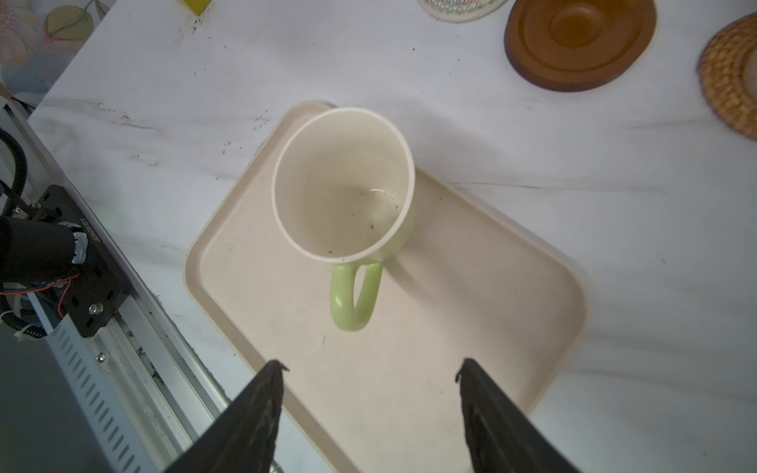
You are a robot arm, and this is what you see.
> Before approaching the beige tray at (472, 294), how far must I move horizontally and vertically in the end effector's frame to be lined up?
right 0.081 metres and down 0.053 metres
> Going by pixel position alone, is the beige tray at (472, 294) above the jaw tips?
yes
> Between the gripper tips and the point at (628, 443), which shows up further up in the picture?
the gripper tips
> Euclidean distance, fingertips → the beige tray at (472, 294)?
about 0.145 metres
